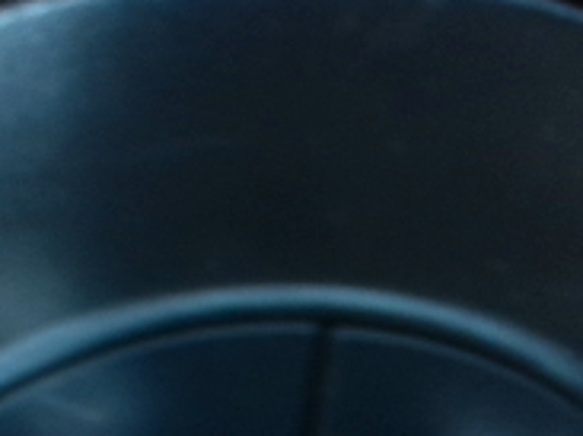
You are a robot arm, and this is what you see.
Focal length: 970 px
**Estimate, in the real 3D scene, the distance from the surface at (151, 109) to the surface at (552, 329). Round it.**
approx. 3 centimeters

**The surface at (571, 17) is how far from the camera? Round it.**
approx. 6 centimeters

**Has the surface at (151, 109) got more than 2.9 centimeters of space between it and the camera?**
yep

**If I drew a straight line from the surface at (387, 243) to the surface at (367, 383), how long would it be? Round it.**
approx. 1 centimeter

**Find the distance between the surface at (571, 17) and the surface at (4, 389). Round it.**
approx. 4 centimeters

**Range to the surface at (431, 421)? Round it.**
approx. 6 centimeters

